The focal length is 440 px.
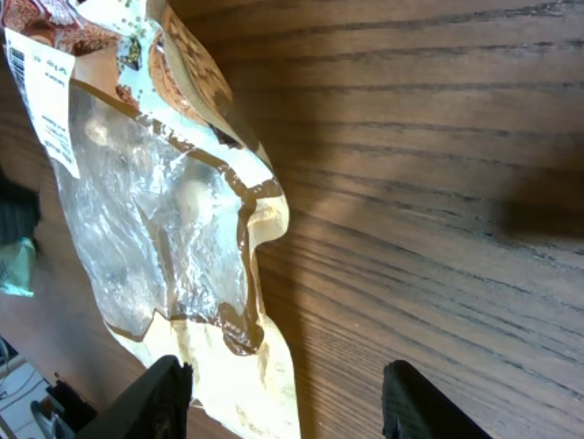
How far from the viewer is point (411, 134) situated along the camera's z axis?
0.343 feet

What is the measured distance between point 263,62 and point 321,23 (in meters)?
0.023

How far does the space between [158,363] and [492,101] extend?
0.085 meters

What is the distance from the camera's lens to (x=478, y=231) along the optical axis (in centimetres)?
10.5

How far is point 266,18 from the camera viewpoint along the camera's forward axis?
0.116 meters

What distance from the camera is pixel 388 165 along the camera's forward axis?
11.3cm

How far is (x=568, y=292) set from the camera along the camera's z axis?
98mm

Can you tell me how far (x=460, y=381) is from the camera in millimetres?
130

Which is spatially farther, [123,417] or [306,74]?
[306,74]

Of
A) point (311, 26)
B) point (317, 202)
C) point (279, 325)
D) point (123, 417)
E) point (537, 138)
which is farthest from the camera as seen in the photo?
point (279, 325)

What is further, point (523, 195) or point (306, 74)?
point (306, 74)

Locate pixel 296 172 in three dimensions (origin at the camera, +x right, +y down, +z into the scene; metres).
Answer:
(0.001, -0.014, 0.134)

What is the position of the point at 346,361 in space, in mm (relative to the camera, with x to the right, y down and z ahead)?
(20, 52, 162)

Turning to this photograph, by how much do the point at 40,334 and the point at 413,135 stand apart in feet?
1.754

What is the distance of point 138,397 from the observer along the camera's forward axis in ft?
0.239

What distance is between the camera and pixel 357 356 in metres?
0.157

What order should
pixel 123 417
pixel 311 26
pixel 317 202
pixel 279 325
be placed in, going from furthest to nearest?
pixel 279 325
pixel 317 202
pixel 311 26
pixel 123 417

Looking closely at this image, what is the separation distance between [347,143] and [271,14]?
0.039 metres

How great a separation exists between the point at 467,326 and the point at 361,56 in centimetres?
7.6

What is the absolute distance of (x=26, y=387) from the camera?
7.819 feet

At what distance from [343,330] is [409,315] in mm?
30

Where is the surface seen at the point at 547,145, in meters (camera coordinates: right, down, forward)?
(0.051, -0.015, 0.087)

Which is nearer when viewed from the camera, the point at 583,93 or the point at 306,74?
the point at 583,93
